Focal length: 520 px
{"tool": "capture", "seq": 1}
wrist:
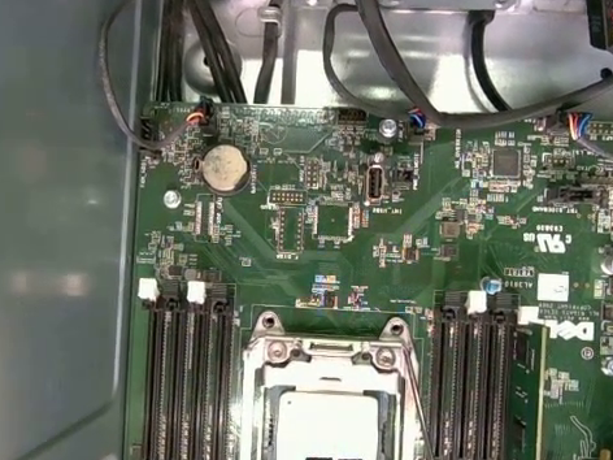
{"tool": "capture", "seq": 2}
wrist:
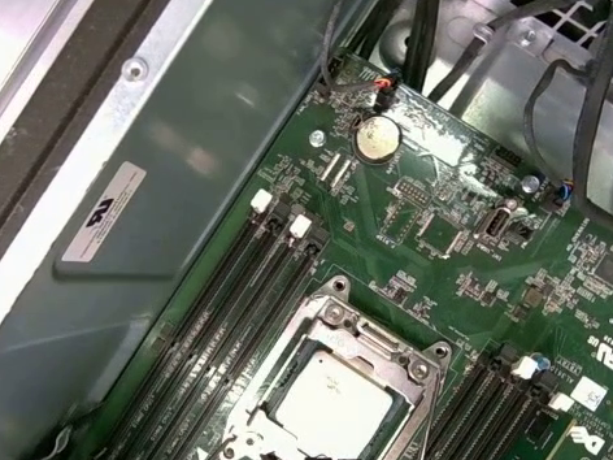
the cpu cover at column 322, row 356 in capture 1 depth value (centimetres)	21.7
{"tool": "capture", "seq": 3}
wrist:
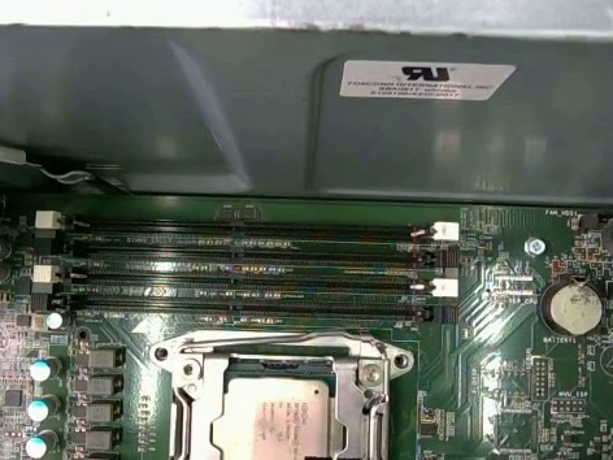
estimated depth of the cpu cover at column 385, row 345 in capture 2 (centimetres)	22.9
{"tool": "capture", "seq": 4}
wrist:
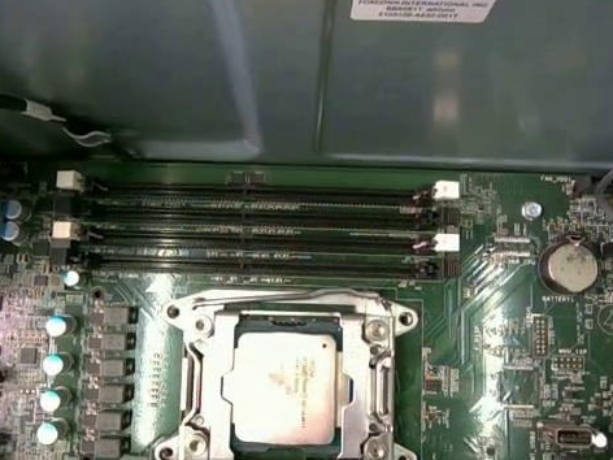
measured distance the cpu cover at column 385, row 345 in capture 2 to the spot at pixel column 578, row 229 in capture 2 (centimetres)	10.4
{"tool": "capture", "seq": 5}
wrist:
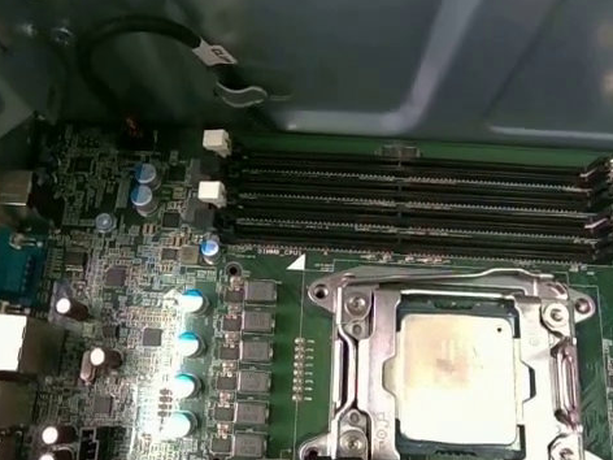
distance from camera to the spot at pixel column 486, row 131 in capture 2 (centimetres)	25.7
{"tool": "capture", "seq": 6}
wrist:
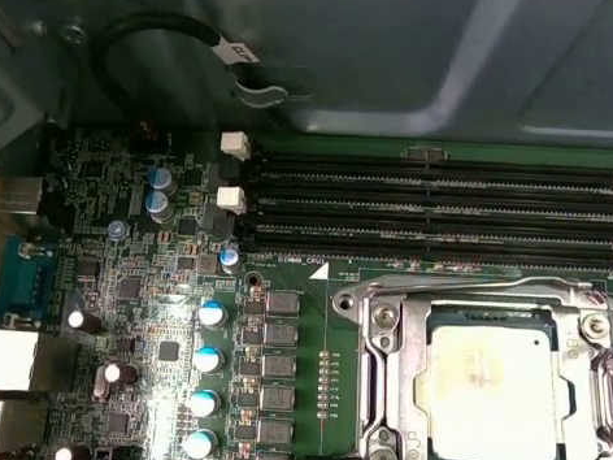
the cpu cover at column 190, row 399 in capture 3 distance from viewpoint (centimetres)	19.3
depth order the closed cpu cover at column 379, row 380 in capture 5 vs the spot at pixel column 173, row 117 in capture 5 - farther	spot at pixel column 173, row 117 in capture 5
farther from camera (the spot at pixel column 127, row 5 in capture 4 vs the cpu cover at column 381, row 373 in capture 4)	cpu cover at column 381, row 373 in capture 4
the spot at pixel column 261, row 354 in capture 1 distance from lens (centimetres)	22.0
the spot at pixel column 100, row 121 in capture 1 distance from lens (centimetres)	20.0
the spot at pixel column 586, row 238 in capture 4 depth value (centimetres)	21.0
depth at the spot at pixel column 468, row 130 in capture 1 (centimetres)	22.9
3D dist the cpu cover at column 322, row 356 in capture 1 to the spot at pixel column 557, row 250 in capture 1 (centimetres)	11.1
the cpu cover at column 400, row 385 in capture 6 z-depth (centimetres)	16.2
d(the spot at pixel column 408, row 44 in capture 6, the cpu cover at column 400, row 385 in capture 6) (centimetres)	10.4
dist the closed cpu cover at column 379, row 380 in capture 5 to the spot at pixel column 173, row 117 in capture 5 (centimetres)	12.4
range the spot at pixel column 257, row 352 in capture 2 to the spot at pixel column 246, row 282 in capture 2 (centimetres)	3.3
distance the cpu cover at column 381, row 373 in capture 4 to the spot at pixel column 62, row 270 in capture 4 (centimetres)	13.6
